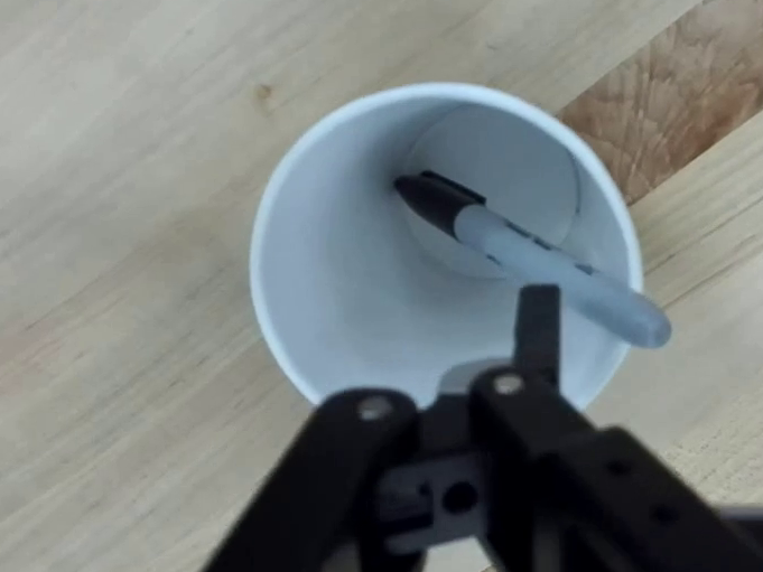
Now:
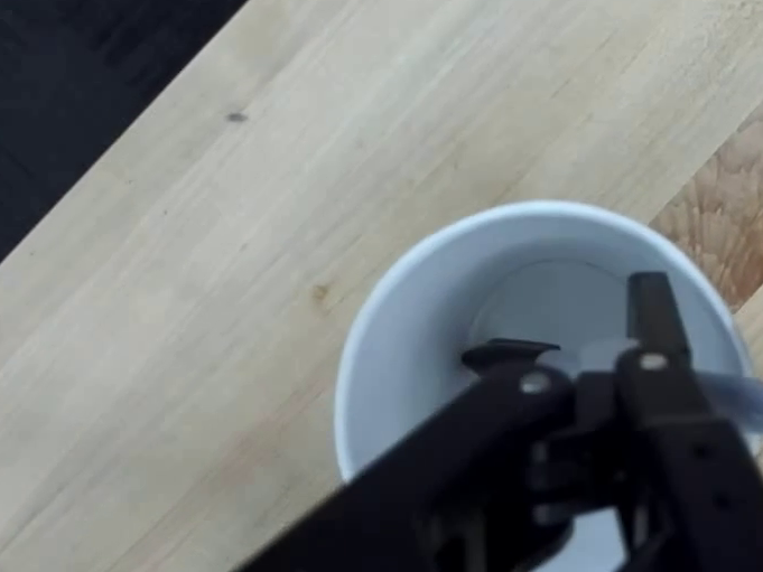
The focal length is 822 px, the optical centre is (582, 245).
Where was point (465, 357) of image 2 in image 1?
[397, 183]
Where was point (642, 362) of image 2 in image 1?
on the gripper
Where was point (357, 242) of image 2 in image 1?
[305, 48]
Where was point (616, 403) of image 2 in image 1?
on the gripper
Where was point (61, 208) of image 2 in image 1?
out of view
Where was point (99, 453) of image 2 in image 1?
[38, 210]
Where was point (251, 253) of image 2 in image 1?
[196, 40]
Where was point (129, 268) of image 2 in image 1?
[70, 33]
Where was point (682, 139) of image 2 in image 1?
[647, 0]
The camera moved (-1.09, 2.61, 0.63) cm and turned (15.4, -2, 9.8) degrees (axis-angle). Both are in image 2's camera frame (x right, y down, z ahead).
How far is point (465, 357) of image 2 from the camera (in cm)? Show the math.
In image 1: (397, 183)
Lens distortion: small
Without the rotation = (397, 183) rotated by (-15.4, 2, -9.8) degrees = (435, 435)
Disparity in y = 435 - 357 = 78 px
Pixels from centre = 435 - 245 = 190 px
Depth = (focal length × move down - pixels from centre × move ahead) / disparity = (822 × 2.61 - 190 × 0.63) / 78 = (2145.42 - 119.7) / 78 = 2025.72 / 78 = 26.0 cm
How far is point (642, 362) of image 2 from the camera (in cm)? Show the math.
In image 1: it moves with the camera, so can't triangulate
Estimated depth ≈ 12.6 cm
